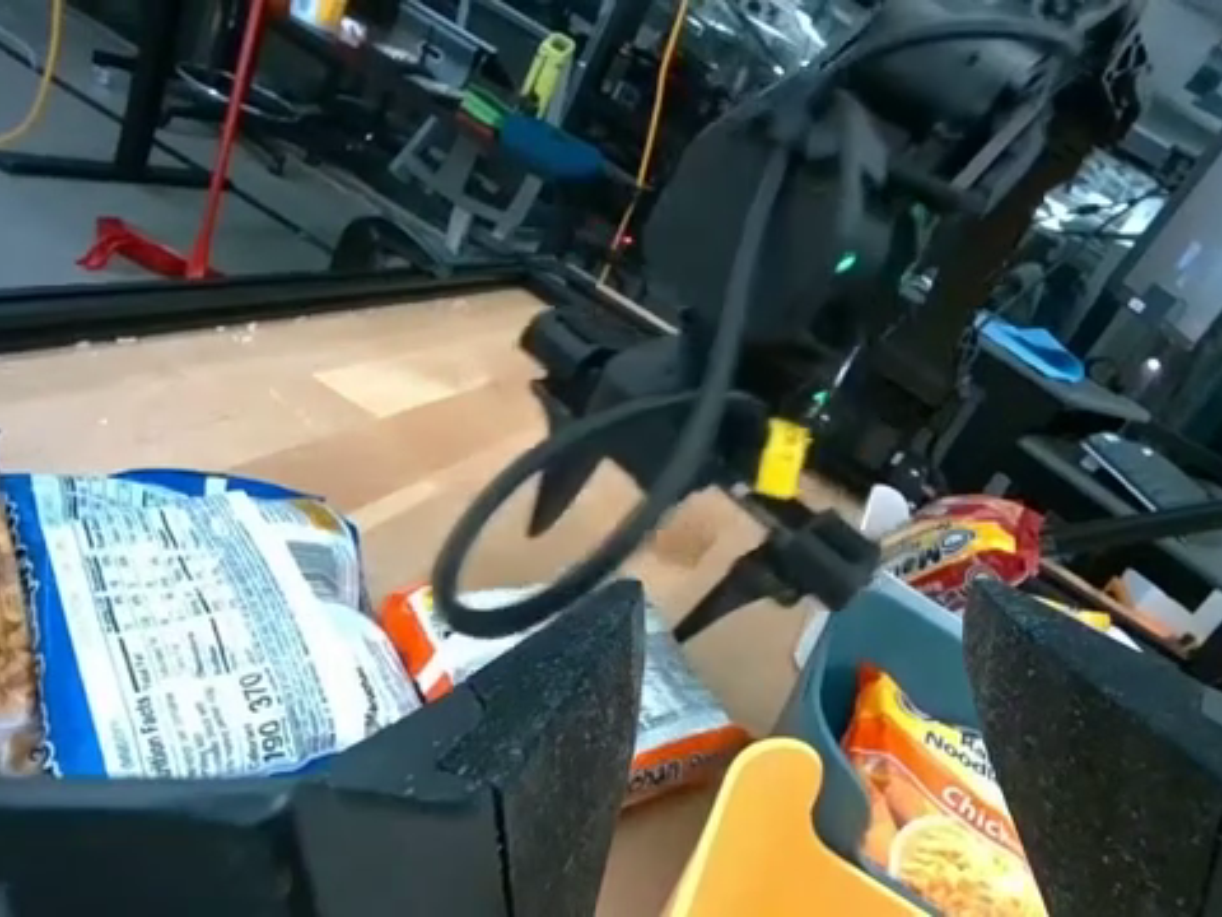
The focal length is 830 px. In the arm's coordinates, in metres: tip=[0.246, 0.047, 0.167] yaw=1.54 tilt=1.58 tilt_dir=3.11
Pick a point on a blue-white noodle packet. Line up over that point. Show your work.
Blue-white noodle packet: pixel (222, 673)
Going straight down, the gripper lands: below the picture
Error right in the picture ≈ -0.094 m
Error up in the picture ≈ 0.102 m
Picture right, in the arm's axes = (cos(yaw), sin(yaw)) = (cos(1.54), sin(1.54)) = (0.031, 1.000)
Picture up, in the arm's axes = (-sin(yaw), cos(yaw)) = (-1.000, 0.031)
Move = error right · picture right + error up · picture up = -0.094 · (0.031, 1.000) + 0.102 · (-1.000, 0.031) = (-0.105, -0.091) m
Goal = tip + move = (0.246, 0.047) + (-0.105, -0.091) = (0.141, -0.044) m
Distance to move = √((-0.105)² + (-0.091)²) = 0.139 m
Lined up before moving (within 0.02 m)? 0.139 ≥ 0.02, so no
